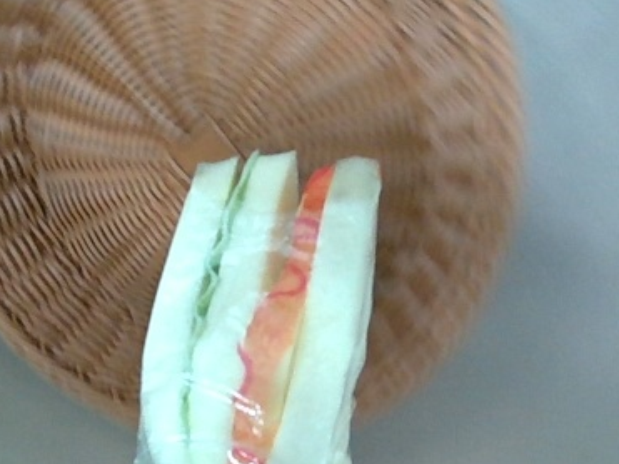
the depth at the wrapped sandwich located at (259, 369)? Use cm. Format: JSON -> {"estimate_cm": 14}
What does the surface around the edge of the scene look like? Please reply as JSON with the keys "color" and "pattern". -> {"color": "grey", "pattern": "plain"}
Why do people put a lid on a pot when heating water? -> A lid traps heat and steam, so the water boils faster.
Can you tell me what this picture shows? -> A sandwich in clear plastic wrap is seen from above, over a round brown woven basket on a plain grey surface.
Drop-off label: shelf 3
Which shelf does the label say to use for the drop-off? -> Shelf 3
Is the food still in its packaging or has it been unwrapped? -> Still wrapped
